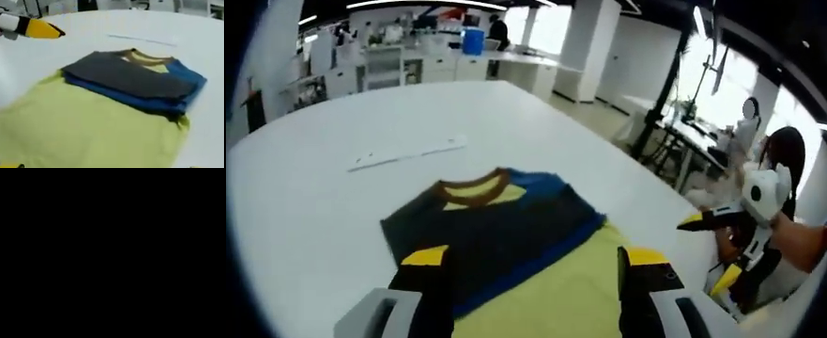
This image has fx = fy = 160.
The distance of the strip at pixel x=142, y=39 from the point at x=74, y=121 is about 40.7 cm.
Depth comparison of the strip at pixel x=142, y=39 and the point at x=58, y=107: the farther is the strip at pixel x=142, y=39.
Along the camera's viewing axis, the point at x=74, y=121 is 26.9 cm out.
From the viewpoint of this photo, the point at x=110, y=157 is 20.2 cm away.
